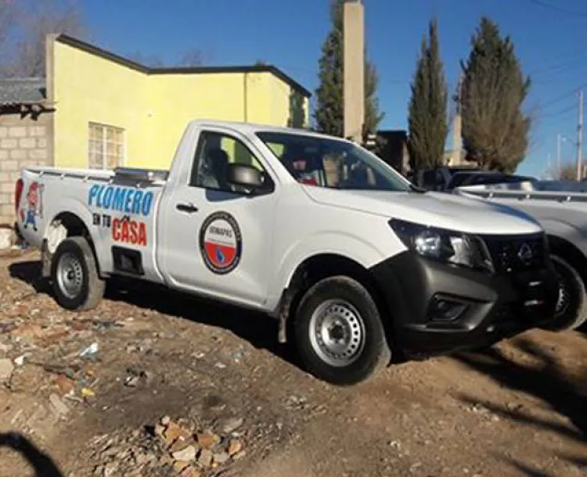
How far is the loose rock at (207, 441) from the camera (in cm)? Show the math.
Edge pixels: (196, 440), (219, 440)
Actual span ≈ 14.0 cm
Span in pixels = 219 - 196 = 23 px
Focal length ≈ 730 px
Distance = focal length × actual span / span in pixels = 730 × 14.0 / 23 = 444.3 cm
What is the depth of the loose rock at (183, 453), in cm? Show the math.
Edge pixels: (174, 460), (196, 450)
Actual span ≈ 14.3 cm
Span in pixels = √((196 - 174)² + (460 - 450)²) = 24 px
Distance = focal length × actual span / span in pixels = 730 × 14.3 / 24 = 435.0 cm
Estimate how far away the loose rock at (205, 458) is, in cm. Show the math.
Edge pixels: (209, 449), (203, 466)
Actual span ≈ 10.5 cm
Span in pixels = √((209 - 203)² + (466 - 449)²) = 18 px
Distance = focal length × actual span / span in pixels = 730 × 10.5 / 18 = 425.8 cm
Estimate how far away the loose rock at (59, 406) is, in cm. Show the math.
Edge pixels: (49, 395), (66, 415)
Actual span ≈ 18.0 cm
Span in pixels = √((66 - 49)² + (415 - 395)²) = 26 px
Distance = focal length × actual span / span in pixels = 730 × 18.0 / 26 = 505.4 cm
